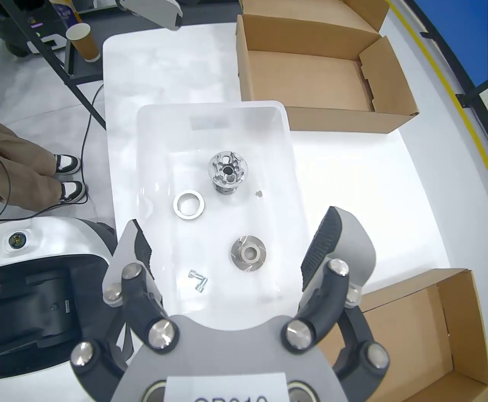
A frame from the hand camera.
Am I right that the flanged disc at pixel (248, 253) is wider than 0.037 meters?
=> yes
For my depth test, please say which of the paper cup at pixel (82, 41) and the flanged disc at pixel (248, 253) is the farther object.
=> the paper cup
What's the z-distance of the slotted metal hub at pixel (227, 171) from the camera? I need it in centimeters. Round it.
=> 26 centimeters
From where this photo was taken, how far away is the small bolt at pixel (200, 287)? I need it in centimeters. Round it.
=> 27 centimeters
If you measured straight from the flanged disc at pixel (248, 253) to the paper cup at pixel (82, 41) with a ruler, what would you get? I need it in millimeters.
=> 804 millimeters
